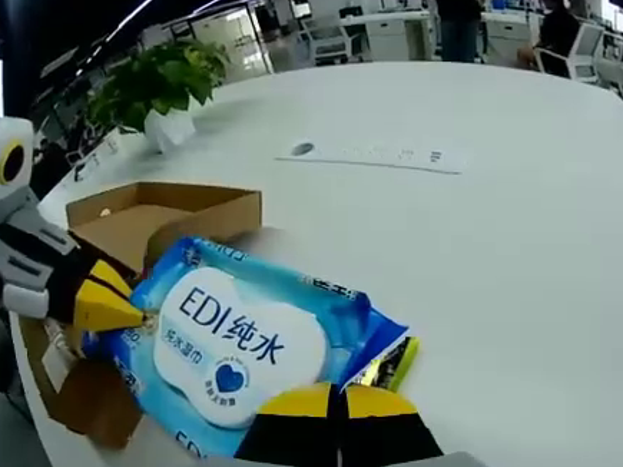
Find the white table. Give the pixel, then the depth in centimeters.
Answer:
[552, 242], 22.5 centimeters

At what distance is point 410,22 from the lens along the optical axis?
239.2 centimetres

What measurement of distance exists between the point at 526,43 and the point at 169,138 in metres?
2.760

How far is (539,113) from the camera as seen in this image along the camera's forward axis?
0.405 meters

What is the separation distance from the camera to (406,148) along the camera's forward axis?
16.01 inches

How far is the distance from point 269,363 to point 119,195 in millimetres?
464

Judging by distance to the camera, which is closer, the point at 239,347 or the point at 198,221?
the point at 239,347

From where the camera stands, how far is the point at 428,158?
37.4cm

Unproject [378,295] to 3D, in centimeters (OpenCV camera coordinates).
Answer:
(5.6, 5.2, 24.6)

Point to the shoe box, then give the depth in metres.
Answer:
[151, 217], 0.397 metres

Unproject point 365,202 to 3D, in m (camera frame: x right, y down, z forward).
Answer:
(0.062, -0.036, 0.340)

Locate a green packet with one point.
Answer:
[383,364]

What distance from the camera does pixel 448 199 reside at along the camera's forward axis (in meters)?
0.307

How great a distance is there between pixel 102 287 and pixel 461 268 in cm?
27.7

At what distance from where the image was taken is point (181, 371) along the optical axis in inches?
5.33

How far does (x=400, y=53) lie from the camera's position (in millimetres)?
2556

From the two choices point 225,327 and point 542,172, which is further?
point 542,172

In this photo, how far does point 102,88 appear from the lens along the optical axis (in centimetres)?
52.9

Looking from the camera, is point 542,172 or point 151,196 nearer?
point 542,172

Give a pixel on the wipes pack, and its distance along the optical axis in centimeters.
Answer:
(237, 335), 14.0 centimeters

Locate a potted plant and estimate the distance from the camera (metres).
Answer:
[158, 78], 0.571 metres

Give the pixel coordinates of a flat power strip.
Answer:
(380, 153)

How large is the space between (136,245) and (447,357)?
0.309m
